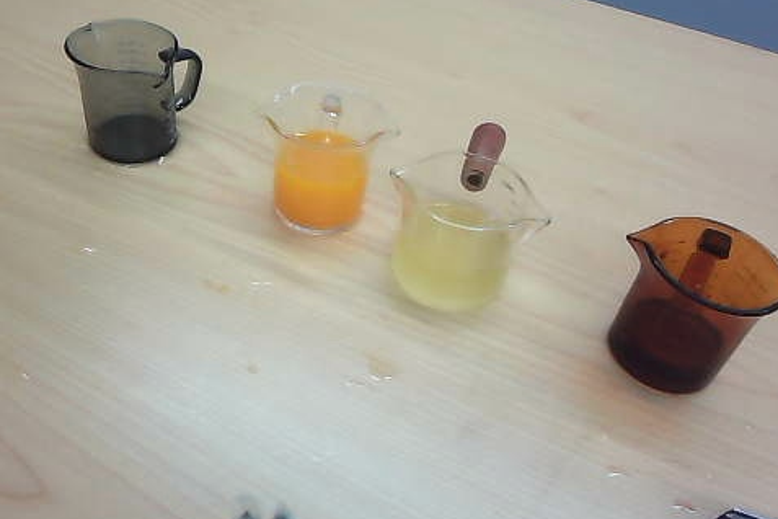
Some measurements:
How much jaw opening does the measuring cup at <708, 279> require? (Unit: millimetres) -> Approximately 79 mm.
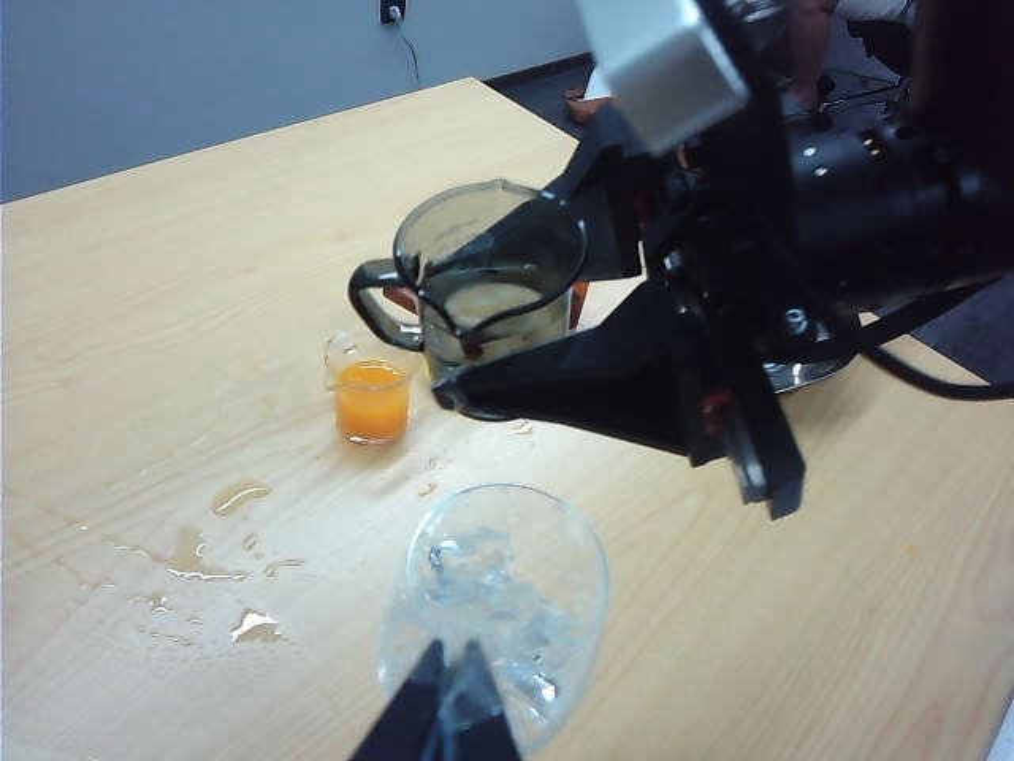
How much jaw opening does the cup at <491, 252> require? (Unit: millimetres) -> Approximately 79 mm.
